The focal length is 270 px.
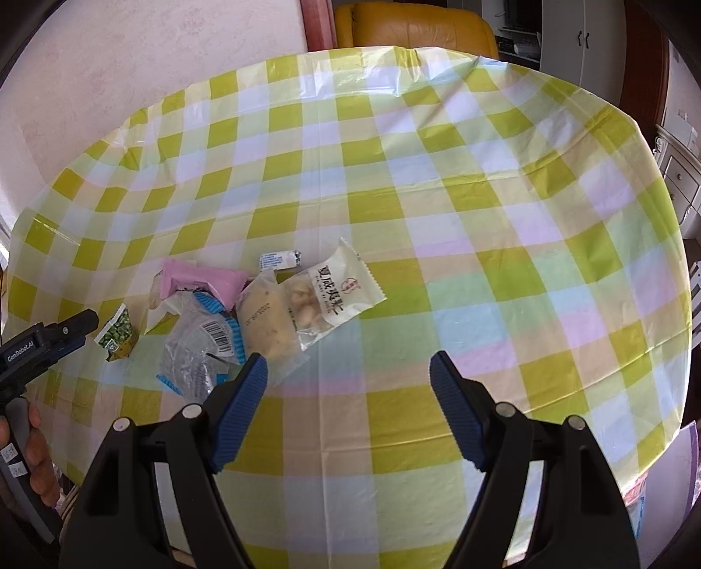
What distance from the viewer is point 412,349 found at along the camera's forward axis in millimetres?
183

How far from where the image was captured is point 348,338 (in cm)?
19.4

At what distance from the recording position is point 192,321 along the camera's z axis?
16.8 cm

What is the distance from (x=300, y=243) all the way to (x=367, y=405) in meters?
0.164

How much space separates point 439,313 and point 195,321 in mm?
179

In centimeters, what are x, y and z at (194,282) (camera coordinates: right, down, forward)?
(-12.8, -0.5, 19.7)

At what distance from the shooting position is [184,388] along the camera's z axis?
0.154 metres

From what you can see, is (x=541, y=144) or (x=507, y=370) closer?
(x=507, y=370)

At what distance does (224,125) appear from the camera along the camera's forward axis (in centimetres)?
36.9

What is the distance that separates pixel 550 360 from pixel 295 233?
0.262m

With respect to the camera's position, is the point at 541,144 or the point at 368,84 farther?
the point at 368,84

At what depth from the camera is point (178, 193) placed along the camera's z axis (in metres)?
0.354

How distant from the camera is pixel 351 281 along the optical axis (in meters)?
0.189

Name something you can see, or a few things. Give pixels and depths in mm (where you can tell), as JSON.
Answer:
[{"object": "white printed pack", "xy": [337, 298], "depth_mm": 188}, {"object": "clear pouch", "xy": [267, 319]}, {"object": "small wrapped sweet", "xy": [280, 258], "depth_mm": 222}]

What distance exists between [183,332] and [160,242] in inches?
8.58

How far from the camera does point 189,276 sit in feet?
0.640

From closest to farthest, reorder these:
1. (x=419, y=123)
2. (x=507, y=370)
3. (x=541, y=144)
(x=507, y=370) → (x=541, y=144) → (x=419, y=123)

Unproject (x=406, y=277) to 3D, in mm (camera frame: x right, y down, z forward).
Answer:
(48, -9, 222)
